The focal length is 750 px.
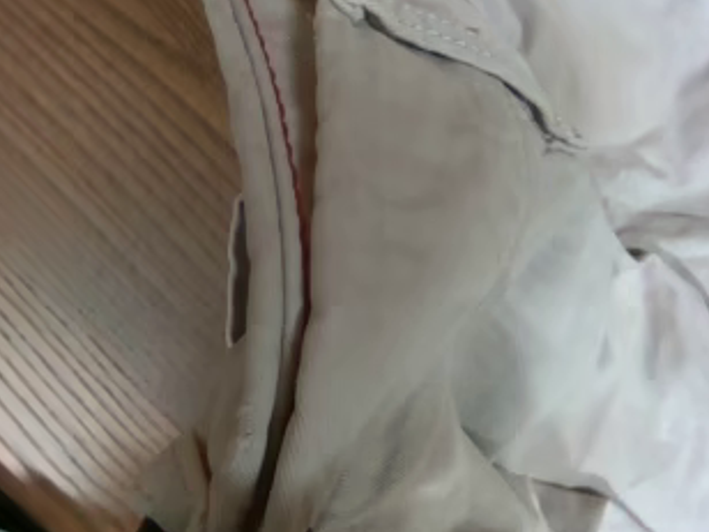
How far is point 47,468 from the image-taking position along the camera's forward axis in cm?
33.1

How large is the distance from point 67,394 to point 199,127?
13.5cm

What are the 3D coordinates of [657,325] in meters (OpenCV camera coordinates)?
(0.098, 0.020, 0.267)

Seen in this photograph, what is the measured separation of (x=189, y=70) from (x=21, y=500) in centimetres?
21.4

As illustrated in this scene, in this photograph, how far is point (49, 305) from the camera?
1.045 ft

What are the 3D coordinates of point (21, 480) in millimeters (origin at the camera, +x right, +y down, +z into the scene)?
(-156, 101, 330)

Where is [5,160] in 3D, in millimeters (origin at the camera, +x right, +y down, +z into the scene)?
(-151, -46, 305)

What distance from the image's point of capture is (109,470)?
33.5 cm

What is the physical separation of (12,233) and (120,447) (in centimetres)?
11.0

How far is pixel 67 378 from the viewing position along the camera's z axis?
32.5 centimetres

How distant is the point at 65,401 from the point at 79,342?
0.030 metres

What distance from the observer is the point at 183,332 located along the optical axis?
1.079 feet

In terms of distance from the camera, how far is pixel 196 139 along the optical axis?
0.316 meters

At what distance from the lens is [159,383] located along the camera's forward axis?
331 mm

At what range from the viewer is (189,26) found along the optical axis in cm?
30.7

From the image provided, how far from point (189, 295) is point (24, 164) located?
3.63 inches

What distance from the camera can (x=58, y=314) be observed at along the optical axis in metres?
0.319
